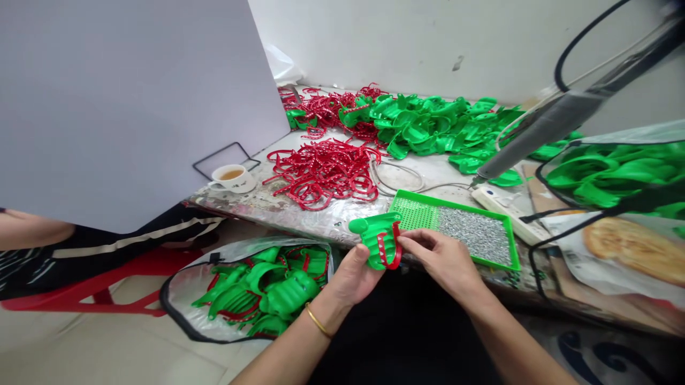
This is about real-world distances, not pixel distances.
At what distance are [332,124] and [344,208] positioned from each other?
523mm

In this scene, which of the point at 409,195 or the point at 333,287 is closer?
the point at 333,287

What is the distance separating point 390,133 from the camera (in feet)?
1.995

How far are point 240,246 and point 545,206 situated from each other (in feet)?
2.745

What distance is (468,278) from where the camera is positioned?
193 mm

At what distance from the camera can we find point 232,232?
3.556ft

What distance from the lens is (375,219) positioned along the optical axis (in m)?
0.294

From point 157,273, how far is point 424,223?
1075 mm

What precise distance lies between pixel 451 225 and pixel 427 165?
28.3 centimetres

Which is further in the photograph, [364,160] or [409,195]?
[364,160]

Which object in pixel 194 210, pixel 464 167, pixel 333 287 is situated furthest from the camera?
pixel 194 210

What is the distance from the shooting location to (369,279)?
253 mm

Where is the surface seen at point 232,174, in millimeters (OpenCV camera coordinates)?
(-286, -55, 421)

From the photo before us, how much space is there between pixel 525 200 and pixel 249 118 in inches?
33.31

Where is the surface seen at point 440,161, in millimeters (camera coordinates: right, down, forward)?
(318, -136, 569)

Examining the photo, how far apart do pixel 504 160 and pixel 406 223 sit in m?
0.228

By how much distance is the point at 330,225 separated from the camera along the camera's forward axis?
0.387m

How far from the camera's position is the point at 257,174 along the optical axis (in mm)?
497

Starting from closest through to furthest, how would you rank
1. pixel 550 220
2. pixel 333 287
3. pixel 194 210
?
1. pixel 333 287
2. pixel 550 220
3. pixel 194 210

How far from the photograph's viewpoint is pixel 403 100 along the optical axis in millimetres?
612

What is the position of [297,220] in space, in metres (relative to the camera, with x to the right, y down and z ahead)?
(-0.116, 0.091, 0.398)

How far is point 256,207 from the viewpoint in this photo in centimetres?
41.8

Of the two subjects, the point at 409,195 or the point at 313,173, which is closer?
the point at 409,195
